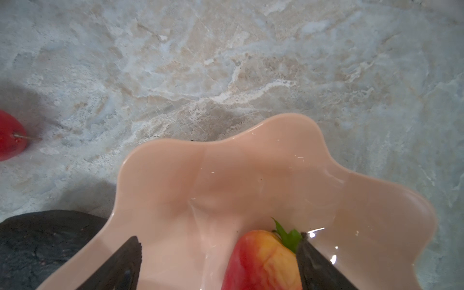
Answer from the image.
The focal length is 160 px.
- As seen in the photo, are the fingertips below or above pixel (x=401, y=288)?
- Above
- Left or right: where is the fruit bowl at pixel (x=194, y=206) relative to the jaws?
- Left
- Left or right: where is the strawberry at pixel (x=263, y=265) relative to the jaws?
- Right
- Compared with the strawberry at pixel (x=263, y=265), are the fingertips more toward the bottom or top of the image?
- Top
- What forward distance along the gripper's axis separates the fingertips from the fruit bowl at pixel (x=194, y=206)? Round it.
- About 4 cm
